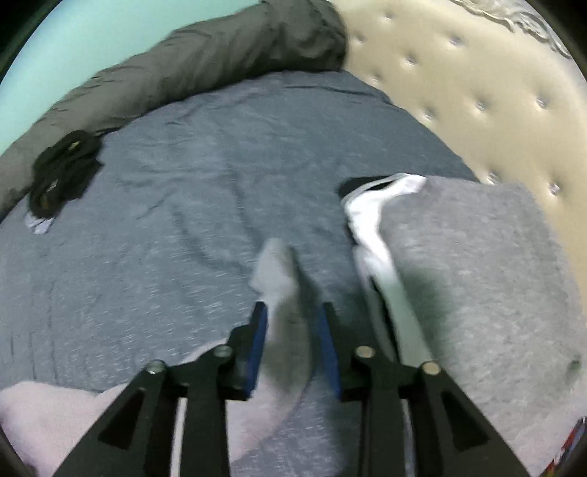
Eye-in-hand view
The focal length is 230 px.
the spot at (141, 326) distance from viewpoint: 10 inches.
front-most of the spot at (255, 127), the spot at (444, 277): The spot at (444, 277).
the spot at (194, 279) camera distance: 11 inches.
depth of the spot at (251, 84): 20 inches.
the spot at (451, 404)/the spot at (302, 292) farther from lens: The spot at (302, 292).
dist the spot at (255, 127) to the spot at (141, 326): 17 inches.
